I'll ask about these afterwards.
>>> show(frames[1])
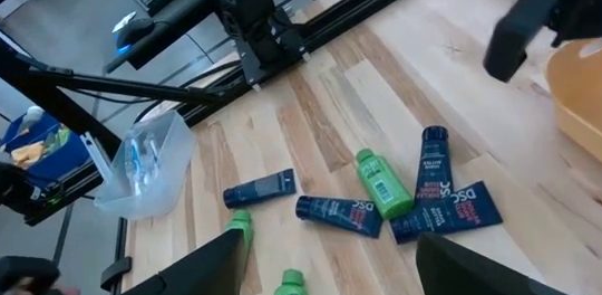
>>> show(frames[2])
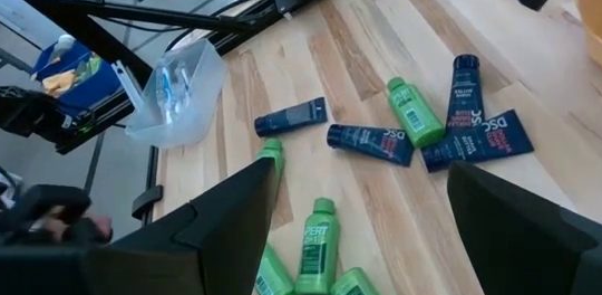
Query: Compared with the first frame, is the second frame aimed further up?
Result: no
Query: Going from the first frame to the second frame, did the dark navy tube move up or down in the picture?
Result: up
